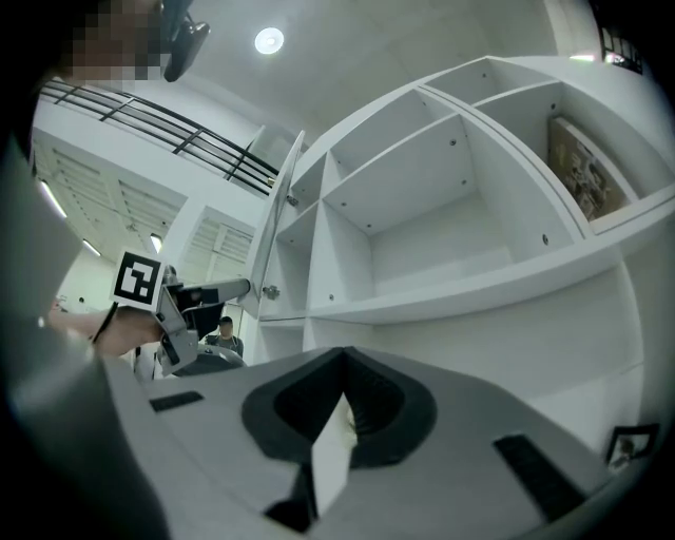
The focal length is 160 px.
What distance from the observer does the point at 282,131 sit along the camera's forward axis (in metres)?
2.578

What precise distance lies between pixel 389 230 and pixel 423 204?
14.5cm

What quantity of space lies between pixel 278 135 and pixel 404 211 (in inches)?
148.24

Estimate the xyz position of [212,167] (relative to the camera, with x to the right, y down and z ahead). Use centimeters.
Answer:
(-179.2, -142.0, 162.0)

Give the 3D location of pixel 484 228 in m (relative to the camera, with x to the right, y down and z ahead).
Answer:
(0.364, -0.104, 0.318)

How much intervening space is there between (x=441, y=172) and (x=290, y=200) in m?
0.628

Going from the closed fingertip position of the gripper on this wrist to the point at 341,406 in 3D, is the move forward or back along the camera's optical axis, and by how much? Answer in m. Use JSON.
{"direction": "forward", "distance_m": 0.169}

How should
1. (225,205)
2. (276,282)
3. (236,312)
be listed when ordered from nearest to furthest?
(276,282) < (225,205) < (236,312)

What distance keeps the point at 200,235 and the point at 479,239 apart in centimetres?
304.3

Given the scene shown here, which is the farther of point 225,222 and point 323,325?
point 225,222

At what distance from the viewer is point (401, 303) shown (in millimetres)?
183

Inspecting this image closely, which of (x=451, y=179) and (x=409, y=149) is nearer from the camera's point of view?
(x=409, y=149)

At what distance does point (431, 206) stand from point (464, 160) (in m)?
0.165

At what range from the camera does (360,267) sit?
479 mm

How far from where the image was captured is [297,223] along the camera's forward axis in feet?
1.721

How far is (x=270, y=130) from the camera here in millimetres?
2514

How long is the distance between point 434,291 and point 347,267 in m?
0.286

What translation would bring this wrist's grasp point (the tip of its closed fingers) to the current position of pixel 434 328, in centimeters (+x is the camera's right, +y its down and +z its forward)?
(23.3, 9.3, 23.9)

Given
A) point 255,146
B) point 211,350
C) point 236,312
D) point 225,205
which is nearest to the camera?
point 211,350

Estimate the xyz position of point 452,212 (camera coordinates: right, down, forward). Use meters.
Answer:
(0.320, -0.164, 0.390)

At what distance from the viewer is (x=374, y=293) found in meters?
0.495

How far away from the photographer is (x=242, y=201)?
5.331ft

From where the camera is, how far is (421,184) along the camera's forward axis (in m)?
0.363

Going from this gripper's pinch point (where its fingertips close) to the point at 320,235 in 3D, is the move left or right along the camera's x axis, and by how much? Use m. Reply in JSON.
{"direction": "left", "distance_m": 0.046}

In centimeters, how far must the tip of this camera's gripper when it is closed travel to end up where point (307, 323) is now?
20.8

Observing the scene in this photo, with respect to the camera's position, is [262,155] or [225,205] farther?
[262,155]

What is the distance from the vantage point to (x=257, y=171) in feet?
7.005
